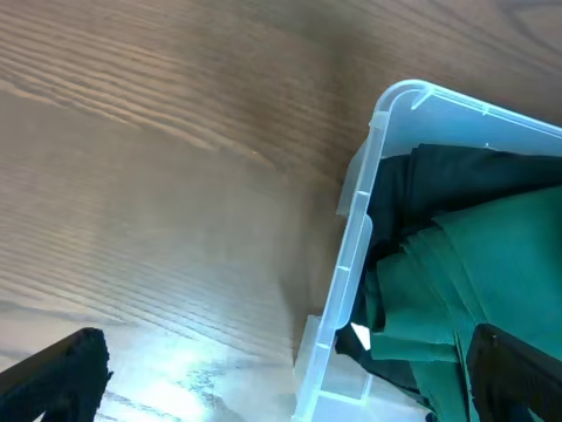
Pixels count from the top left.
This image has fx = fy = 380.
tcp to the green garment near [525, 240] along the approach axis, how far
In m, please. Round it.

In the gripper's forward direction, the gap from the tips to the green garment near [525, 240] measures 0.14 m.

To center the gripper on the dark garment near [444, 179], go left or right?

To line up with the dark garment near [444, 179], the gripper must shift right.

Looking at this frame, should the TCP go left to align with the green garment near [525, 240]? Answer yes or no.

no

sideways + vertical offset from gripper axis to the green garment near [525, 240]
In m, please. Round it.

To center the green garment near [525, 240] on the tool axis, the gripper moves 0.16 m to the right and 0.05 m down.

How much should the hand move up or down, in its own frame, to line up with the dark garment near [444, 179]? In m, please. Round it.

The up/down offset of the dark garment near [444, 179] from the tool axis, in the tool frame, is 0.04 m down.

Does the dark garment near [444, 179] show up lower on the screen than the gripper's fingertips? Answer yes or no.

No.

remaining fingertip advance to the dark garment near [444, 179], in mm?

For the fingertips to be even with the dark garment near [444, 179], the arm must advance 225 mm.

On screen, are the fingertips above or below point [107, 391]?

In the 2D image, the fingertips are above point [107, 391].

